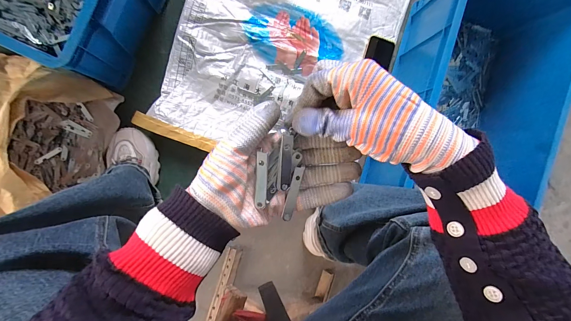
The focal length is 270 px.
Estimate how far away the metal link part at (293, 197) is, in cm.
24.2
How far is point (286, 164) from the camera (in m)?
0.224
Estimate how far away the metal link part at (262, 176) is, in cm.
23.1
